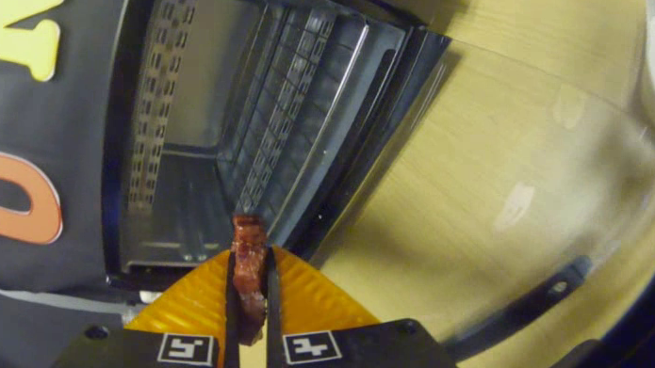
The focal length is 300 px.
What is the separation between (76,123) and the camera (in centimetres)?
38.4

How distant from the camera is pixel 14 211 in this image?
15.44 inches

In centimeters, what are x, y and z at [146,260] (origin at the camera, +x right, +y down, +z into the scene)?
(-14.7, 8.3, 21.9)

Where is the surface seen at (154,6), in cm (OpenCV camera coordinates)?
(-7.4, -9.0, 9.6)

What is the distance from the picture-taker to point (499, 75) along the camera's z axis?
0.542ft

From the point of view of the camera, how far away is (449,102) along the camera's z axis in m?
0.201

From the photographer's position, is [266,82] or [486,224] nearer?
[486,224]

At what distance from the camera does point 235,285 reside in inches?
4.32

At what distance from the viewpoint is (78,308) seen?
0.569 meters

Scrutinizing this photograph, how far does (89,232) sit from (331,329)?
2.193ft

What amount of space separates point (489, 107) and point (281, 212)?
20.5 cm

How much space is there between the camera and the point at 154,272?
0.717 ft

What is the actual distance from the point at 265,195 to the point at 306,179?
0.243 feet

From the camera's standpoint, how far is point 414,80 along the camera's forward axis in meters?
0.188

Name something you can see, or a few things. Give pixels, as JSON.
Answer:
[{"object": "dark handle", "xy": [522, 311]}]

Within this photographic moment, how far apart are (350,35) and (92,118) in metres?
0.459

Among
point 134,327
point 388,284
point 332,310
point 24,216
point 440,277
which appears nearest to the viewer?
point 134,327

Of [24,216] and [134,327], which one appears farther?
[24,216]
